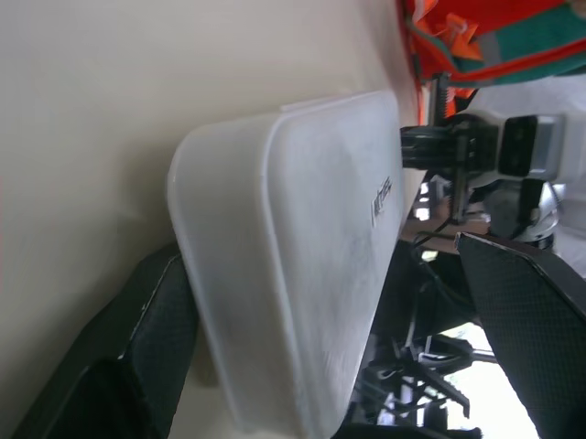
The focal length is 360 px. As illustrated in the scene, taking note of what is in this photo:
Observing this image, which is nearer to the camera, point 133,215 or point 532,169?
point 133,215

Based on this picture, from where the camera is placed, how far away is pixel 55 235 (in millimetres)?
69

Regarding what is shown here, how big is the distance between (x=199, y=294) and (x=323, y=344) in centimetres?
3.0

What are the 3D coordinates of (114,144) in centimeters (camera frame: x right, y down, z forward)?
(-3.9, -1.7, 7.8)

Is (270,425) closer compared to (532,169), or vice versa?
(270,425)

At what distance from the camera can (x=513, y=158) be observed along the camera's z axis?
0.263 m

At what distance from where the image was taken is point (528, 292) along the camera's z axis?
2.74 inches

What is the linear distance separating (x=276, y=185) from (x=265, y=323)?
0.092ft

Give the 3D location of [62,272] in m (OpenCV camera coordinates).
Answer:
(-0.046, 0.010, 0.071)

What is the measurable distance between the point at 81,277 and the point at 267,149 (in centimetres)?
4.7

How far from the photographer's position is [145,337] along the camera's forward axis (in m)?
0.060

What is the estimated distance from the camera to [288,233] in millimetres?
68

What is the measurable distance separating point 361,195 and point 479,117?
0.232 m

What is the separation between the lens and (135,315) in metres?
0.061

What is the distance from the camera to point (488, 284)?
0.279 feet

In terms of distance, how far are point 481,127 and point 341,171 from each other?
0.780ft

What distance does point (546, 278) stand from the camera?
65 mm

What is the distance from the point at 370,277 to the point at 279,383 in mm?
64

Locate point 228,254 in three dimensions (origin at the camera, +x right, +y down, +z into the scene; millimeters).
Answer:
(-12, 7, 70)

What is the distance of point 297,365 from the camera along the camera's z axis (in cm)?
7.3

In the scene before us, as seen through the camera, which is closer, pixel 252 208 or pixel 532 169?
pixel 252 208
